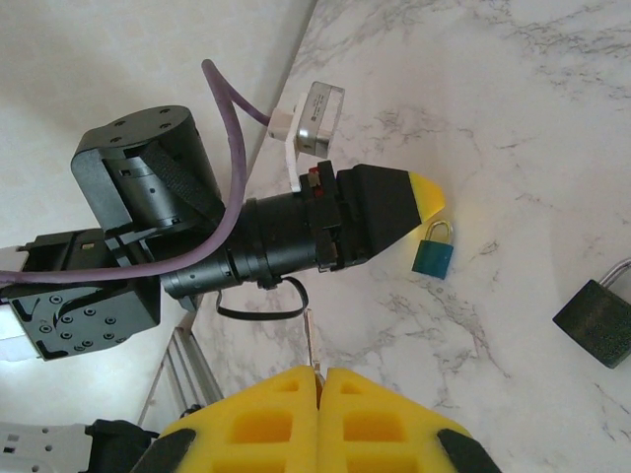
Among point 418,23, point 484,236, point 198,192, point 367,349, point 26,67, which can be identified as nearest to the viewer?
point 198,192

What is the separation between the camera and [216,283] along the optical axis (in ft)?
0.836

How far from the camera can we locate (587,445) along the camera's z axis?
0.178 meters

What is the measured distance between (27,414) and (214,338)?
36.4 centimetres

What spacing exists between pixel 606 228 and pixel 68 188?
0.653 m

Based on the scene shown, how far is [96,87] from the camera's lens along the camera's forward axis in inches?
22.37

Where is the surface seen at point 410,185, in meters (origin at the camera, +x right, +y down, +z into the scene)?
(0.061, -0.035, 0.250)

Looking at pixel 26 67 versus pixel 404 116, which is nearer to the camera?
pixel 404 116

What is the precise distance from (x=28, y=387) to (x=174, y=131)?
2.114 ft

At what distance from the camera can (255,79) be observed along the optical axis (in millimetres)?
685

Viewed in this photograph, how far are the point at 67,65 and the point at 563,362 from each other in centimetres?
66.8

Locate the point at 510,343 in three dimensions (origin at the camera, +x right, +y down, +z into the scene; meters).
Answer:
(0.112, 0.059, 0.220)

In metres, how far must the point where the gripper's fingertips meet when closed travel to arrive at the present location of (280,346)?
0.333

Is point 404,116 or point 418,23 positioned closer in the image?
point 404,116

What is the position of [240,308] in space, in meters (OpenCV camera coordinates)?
(-0.102, 0.094, 0.525)

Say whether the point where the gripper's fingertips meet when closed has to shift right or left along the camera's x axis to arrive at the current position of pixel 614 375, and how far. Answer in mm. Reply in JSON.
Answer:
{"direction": "right", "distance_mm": 138}

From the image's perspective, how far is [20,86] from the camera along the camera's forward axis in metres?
0.524

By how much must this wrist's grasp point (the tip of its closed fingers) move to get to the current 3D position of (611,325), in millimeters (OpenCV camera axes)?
(134, 3, 81)

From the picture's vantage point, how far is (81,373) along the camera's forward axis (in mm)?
657

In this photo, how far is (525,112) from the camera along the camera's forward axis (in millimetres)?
255

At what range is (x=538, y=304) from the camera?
0.214 m

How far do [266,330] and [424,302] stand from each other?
0.737 ft

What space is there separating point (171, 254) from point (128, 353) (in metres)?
0.551

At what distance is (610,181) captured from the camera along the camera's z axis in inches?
7.96

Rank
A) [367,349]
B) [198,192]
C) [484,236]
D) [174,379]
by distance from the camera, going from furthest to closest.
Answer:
1. [174,379]
2. [367,349]
3. [484,236]
4. [198,192]

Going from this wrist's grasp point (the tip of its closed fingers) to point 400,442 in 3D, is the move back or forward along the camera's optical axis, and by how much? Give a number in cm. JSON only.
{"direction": "back", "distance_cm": 3.3}
